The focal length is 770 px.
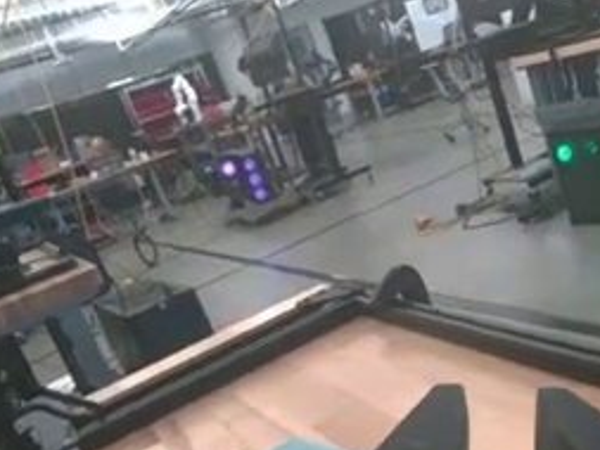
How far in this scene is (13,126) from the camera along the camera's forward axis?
507.2 cm

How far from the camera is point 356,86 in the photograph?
5.24 meters

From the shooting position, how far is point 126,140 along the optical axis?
5191mm

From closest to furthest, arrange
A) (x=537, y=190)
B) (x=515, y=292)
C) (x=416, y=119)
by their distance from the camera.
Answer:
(x=515, y=292), (x=537, y=190), (x=416, y=119)

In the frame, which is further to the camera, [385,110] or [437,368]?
[385,110]

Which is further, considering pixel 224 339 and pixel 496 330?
pixel 224 339

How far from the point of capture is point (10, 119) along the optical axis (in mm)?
5067

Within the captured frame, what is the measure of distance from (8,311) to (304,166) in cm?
347.0

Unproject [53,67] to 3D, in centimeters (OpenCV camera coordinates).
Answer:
(-145.5, -93.9, 508.9)

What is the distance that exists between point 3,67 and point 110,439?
469.8cm

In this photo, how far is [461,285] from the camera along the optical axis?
3.50 meters

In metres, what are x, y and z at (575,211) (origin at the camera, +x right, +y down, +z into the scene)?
(1.335, -0.070, 3.586)

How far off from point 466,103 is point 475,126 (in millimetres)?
163

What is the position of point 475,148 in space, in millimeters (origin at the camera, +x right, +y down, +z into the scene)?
(1174, -513, 5052)

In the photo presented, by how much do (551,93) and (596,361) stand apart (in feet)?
11.04

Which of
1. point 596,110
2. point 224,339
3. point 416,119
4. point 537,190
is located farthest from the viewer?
point 416,119

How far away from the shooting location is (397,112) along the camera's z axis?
5.23 m

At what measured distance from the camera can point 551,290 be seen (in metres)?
3.01

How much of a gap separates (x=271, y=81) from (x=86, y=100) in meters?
1.15

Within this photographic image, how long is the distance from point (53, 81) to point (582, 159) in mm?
3267

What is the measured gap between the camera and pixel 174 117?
5.25 meters

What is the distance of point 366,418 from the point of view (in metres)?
0.57
